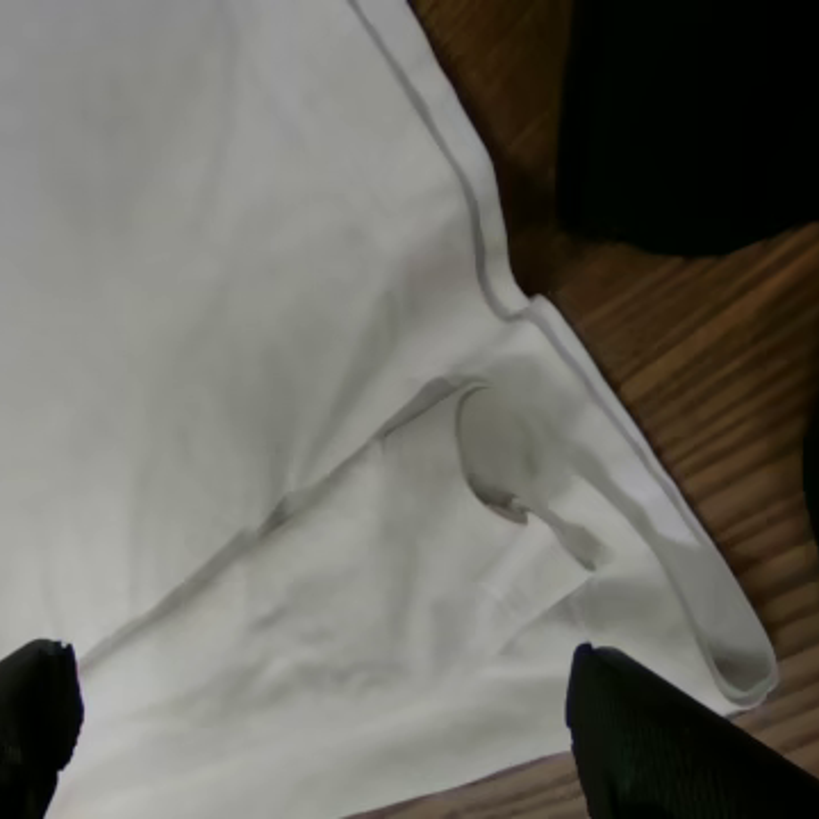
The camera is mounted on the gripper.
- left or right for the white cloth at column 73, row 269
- That's left.
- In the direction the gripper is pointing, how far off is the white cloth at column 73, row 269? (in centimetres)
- It's 14.5 centimetres.
